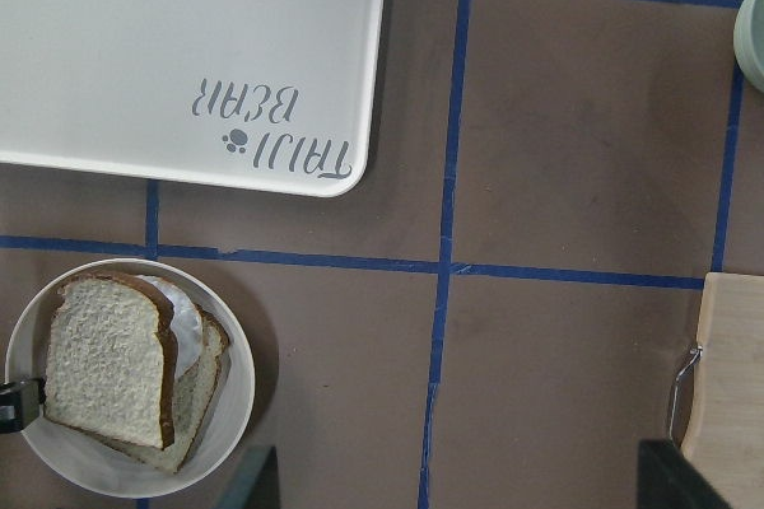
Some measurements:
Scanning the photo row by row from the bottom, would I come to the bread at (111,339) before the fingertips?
No.

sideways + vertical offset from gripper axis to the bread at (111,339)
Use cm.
Move the gripper 24.7 centimeters to the left and 4.5 centimeters down.

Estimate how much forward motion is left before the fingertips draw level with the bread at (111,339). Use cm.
Estimated 29.9 centimeters.

